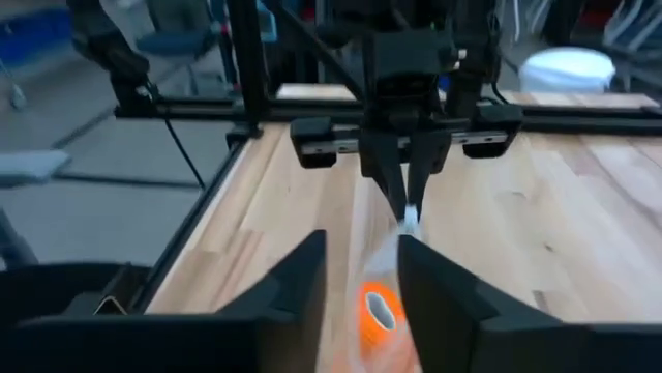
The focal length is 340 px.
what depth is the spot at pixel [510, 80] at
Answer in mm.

2830 mm

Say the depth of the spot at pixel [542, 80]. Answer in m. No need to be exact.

1.49 m

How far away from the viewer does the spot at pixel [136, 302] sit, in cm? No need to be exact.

31 cm

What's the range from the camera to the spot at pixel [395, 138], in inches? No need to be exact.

10 in

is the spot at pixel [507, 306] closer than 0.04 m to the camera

no

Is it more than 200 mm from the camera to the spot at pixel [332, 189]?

yes

